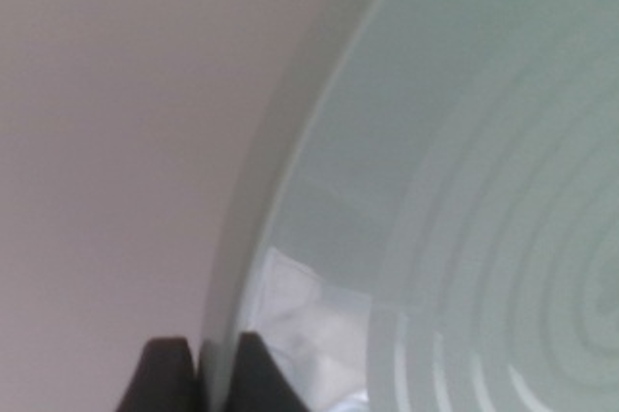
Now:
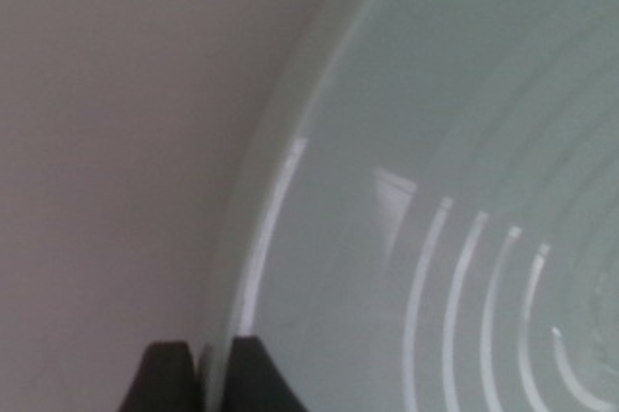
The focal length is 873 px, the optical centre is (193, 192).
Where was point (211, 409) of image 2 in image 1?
on the gripper
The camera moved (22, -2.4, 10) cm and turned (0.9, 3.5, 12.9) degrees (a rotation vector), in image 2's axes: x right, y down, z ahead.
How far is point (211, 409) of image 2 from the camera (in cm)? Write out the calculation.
Match in image 1: it moves with the camera, so can't triangulate
Depth ≈ 11.4 cm
